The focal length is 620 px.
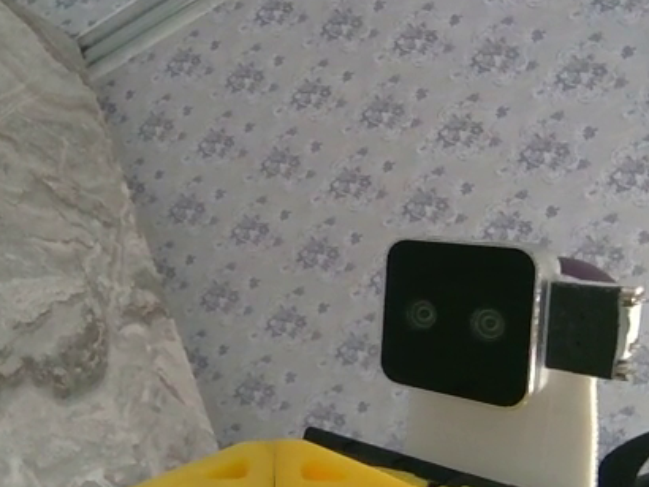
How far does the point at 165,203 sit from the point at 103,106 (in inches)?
6.35

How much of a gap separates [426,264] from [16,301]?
37.8 centimetres

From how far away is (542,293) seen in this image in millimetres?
161

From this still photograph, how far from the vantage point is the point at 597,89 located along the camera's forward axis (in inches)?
25.74

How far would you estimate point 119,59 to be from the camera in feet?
2.564

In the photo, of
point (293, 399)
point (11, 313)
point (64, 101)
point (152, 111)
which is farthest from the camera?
point (152, 111)

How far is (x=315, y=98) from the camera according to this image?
2.376 feet

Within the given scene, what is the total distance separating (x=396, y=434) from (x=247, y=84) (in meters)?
0.436

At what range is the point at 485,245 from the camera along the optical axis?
166mm

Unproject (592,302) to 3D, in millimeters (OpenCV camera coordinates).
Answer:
(67, 15, 161)

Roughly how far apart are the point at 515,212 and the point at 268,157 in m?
0.281

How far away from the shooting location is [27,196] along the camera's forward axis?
51.1cm

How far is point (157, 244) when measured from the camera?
75.8 cm

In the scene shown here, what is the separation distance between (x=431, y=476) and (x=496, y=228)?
0.535 meters

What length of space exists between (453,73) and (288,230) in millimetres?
250

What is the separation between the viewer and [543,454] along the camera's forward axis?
0.168m

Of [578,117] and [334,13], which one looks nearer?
[578,117]

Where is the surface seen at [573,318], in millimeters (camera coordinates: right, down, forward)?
(63, 19, 163)

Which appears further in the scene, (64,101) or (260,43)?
(260,43)

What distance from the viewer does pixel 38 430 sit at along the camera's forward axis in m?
0.415

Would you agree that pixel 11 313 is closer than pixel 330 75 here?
Yes

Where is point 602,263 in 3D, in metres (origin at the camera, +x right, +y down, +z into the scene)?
(0.274, 0.020, 0.641)

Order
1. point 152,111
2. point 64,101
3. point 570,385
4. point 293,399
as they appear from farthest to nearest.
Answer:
point 152,111 → point 293,399 → point 64,101 → point 570,385
